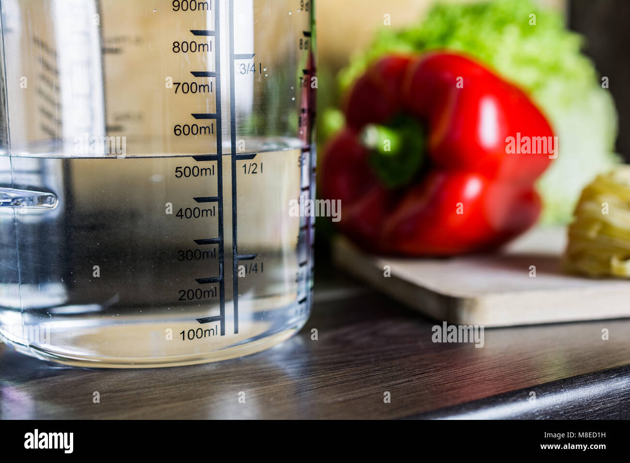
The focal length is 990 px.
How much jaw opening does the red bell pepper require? Approximately 8.2 cm
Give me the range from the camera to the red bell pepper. Approximately 40.2 cm
